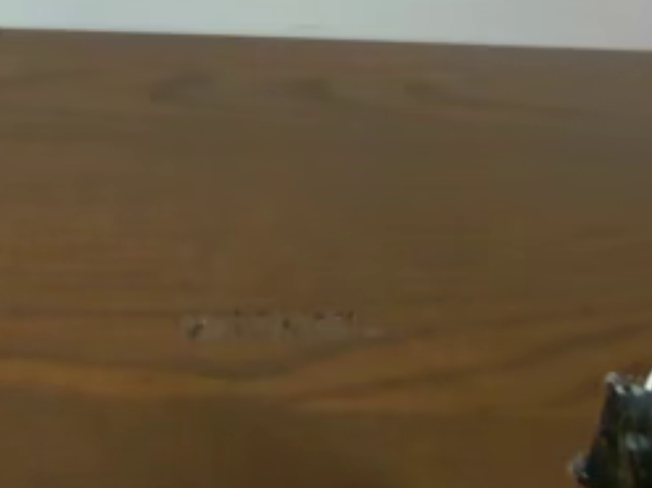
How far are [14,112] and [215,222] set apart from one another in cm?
15.5

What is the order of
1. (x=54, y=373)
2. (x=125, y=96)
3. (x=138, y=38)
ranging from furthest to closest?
(x=138, y=38) → (x=125, y=96) → (x=54, y=373)

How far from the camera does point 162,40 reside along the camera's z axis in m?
0.578

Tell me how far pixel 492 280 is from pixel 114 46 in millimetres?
300

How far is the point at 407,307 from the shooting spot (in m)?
0.390

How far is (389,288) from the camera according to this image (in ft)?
1.307

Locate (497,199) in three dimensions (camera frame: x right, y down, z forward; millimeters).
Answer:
(86, -24, 473)

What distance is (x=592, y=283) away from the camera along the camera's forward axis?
425 millimetres

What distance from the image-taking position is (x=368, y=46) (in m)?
0.613

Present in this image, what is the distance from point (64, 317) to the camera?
349mm

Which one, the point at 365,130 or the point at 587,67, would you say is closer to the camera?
the point at 365,130

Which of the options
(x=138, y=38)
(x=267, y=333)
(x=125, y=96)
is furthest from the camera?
(x=138, y=38)

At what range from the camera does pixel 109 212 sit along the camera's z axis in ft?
1.351

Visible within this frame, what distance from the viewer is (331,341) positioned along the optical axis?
36.5 cm

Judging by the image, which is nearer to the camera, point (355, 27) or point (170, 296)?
point (170, 296)

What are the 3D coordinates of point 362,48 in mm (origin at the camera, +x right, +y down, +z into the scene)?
(24, -136, 607)

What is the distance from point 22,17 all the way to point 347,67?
0.745ft

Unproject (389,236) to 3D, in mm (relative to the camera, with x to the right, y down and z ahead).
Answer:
(28, -4, 433)

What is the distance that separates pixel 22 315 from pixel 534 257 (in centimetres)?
24.1

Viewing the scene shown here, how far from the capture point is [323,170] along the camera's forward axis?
1.547 feet

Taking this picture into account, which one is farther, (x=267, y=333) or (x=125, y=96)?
(x=125, y=96)

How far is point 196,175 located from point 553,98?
0.249 m

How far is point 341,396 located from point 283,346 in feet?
0.106
